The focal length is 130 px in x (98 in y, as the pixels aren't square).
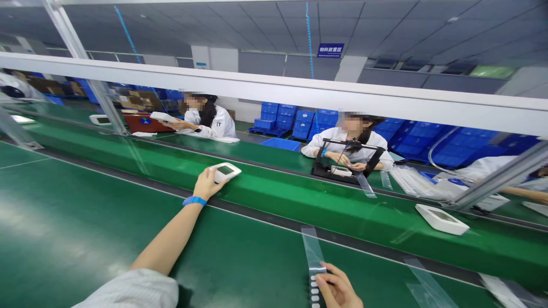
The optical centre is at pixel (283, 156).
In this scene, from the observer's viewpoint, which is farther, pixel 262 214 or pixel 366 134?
pixel 366 134

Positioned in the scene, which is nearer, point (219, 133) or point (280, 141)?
point (219, 133)

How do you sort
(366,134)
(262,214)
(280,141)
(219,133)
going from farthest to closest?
(280,141) > (219,133) > (366,134) > (262,214)

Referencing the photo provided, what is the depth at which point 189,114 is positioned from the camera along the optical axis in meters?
1.10

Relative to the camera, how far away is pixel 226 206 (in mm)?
452

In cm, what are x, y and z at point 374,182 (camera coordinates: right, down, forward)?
(52.1, 20.1, 76.2)

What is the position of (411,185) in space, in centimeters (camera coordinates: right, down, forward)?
(71.1, 22.1, 74.1)

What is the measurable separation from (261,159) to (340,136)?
2.093 ft

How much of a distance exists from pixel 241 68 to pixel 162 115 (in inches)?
176.10

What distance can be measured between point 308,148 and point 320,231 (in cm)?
65.3

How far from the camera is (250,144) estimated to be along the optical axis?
107.0cm

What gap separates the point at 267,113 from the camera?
160.78 inches

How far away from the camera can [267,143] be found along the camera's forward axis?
5.796 feet

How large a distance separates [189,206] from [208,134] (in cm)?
81.6

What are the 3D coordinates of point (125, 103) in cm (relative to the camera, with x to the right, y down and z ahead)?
(-535.3, -230.9, 446.3)

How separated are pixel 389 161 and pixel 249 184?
2.988 ft

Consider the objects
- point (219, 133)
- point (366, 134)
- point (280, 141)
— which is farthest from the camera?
point (280, 141)

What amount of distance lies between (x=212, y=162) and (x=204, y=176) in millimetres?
618

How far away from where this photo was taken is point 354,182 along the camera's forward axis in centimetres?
68.5

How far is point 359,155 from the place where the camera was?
0.97 m

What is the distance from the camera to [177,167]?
3.509ft

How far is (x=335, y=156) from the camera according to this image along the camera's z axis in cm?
81.6
